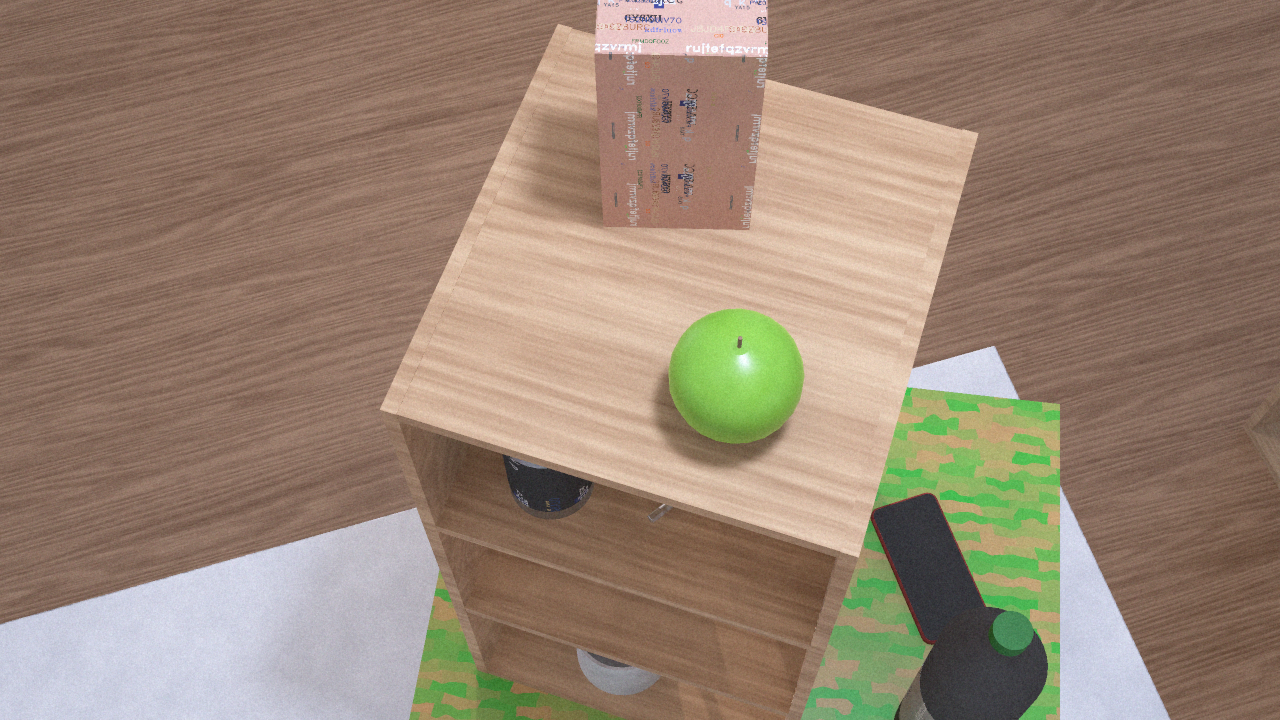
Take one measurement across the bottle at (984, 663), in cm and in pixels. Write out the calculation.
Real size ≈ 9.7 cm
Endpoints: (923, 663), (1047, 663)
Size in the image = 1047 − 923 = 124 px
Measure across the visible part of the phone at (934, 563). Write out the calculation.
Real size ≈ 7.0 cm
Endpoints: (897, 579), (961, 552)
Size in the image = √((961 − 897)² + (579 − 552)²) = 69 px
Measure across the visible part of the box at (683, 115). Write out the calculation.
Real size ≈ 9.4 cm
Endpoints: (598, 115), (761, 115)
Size in the image = 761 − 598 = 163 px
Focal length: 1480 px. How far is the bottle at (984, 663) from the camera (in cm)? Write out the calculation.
Depth = focal length × real size / size in the image = 1480 × 9.7 / 124 = 115.8 cm
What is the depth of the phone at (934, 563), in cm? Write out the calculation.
Depth = focal length × real size / size in the image = 1480 × 7.0 / 69 = 150.1 cm
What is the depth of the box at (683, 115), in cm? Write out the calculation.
Depth = focal length × real size / size in the image = 1480 × 9.4 / 163 = 85.3 cm
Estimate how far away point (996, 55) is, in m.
2.791
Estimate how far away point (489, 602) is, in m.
1.230
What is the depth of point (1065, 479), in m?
2.390
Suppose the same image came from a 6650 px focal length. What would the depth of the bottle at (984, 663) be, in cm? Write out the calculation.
Depth = focal length × real size / size in the image = 6650 × 9.7 / 124 = 520.2 cm
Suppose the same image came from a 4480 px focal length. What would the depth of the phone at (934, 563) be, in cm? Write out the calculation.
Depth = focal length × real size / size in the image = 4480 × 7.0 / 69 = 454.5 cm
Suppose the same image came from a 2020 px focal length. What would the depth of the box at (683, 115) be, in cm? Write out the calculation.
Depth = focal length × real size / size in the image = 2020 × 9.4 / 163 = 116.5 cm
